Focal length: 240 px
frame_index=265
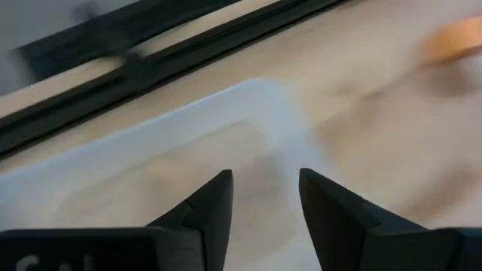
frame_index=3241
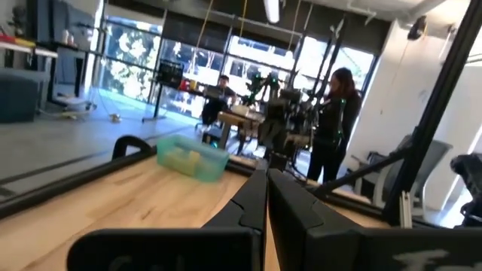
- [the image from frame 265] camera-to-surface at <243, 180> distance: 8.3 in.
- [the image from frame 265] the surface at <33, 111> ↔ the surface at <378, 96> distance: 12.1 in.
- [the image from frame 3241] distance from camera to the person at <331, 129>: 87.2 in.
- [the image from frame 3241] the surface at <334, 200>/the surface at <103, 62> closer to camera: The surface at <334, 200>.
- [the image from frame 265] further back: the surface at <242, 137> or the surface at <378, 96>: The surface at <378, 96>.
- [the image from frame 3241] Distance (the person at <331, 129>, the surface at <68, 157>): 99.3 in.
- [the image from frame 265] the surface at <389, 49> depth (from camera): 10.5 in.
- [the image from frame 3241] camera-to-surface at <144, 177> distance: 22.7 in.
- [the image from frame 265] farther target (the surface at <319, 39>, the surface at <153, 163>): The surface at <319, 39>.
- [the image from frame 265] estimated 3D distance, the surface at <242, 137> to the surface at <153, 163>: 3.1 in.
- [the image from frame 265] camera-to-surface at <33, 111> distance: 7.1 in.
